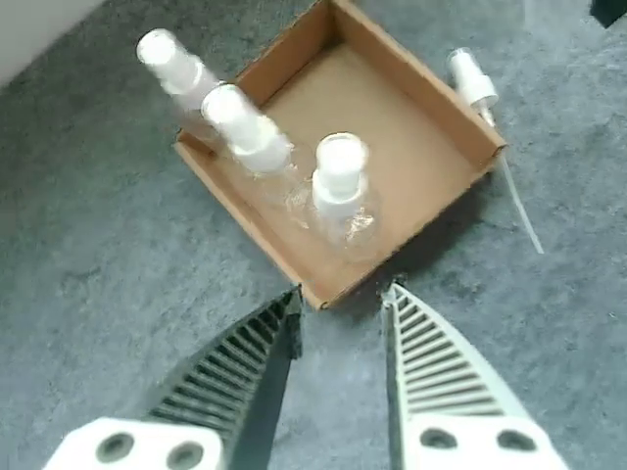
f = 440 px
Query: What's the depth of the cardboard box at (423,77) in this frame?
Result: The z-distance from the camera to the cardboard box at (423,77) is 27.6 centimeters.
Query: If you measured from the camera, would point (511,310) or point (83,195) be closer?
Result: Checking point (511,310) against point (83,195), the one with less depth is point (511,310).
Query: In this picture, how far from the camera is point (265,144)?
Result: The range from the camera to point (265,144) is 19.9 centimeters.
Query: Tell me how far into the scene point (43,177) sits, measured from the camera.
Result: Point (43,177) appears at a camera distance of 36.6 centimeters.
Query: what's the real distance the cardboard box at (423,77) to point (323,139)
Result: Going straight from the cardboard box at (423,77) to point (323,139) covers 8.3 centimeters.
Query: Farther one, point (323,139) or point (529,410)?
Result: Given point (323,139) and point (529,410), the farther one from the lens is point (323,139).
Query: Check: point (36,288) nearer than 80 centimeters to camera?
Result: yes
